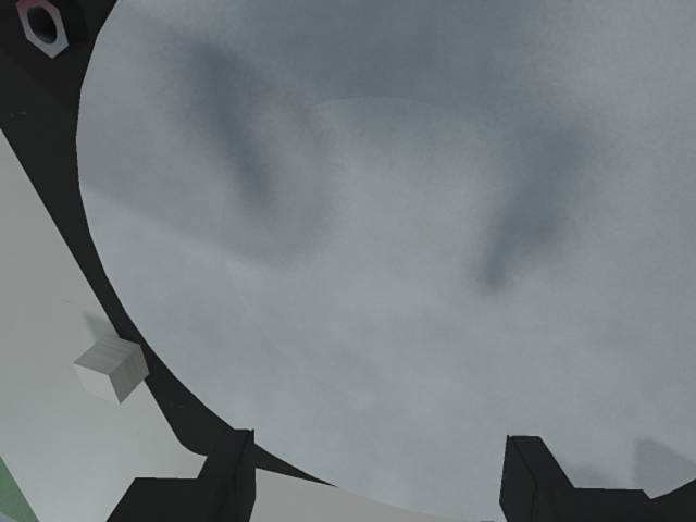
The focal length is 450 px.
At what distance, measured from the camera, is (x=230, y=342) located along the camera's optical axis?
223 mm

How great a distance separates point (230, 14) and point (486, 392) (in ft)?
0.554

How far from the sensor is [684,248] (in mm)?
125

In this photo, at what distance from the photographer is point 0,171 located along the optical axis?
0.228 metres

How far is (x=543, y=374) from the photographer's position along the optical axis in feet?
0.575

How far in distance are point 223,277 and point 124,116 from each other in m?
0.079

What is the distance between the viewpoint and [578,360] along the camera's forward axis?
0.540 ft

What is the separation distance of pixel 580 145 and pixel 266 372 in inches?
6.81

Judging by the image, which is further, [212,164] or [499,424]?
[499,424]

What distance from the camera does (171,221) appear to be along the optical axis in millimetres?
190

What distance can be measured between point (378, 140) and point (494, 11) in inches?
1.98

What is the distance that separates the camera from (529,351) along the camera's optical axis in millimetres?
172

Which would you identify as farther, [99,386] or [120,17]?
[99,386]

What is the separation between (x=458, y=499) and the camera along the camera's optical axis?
0.699 feet

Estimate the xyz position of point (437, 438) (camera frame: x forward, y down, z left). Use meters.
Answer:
(0.211, 0.084, -0.042)

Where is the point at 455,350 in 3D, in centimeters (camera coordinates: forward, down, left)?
(18.4, 3.7, -4.4)
